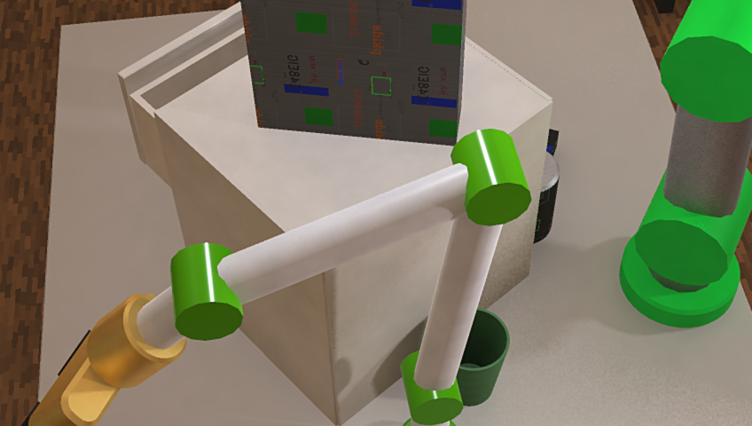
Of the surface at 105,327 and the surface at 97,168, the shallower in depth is the surface at 105,327.
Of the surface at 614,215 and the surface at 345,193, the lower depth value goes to the surface at 345,193.
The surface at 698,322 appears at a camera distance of 1.41m.
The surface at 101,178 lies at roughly 1.58m from the camera.
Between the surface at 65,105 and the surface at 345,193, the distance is 0.66m.
